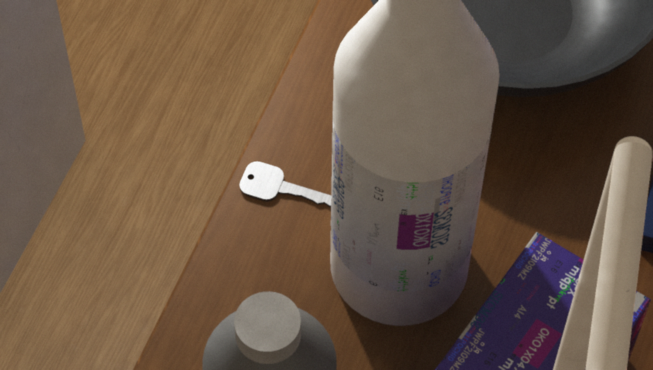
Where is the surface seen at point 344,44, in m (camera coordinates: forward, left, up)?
(0.796, -0.008, 0.064)

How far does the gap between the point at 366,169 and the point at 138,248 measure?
0.98m

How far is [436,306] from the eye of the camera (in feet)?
3.05

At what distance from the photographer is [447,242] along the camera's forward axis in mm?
872

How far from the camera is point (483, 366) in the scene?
0.85 m

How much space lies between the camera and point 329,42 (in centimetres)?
103.5

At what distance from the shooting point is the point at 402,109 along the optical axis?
0.77 metres

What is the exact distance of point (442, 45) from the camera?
75.3cm

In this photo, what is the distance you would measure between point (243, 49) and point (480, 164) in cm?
108.6

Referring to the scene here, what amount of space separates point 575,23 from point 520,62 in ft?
0.15

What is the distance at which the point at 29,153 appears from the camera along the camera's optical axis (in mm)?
1691

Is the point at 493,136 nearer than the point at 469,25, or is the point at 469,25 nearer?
the point at 469,25

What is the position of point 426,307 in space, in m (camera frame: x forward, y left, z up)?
(0.926, -0.053, -0.065)

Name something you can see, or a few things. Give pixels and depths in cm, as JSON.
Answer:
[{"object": "key", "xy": [275, 185], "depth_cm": 98.0}]

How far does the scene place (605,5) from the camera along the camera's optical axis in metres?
1.04

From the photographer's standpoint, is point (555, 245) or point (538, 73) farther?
point (538, 73)

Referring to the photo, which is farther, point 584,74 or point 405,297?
point 584,74

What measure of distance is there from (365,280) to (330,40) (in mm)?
188
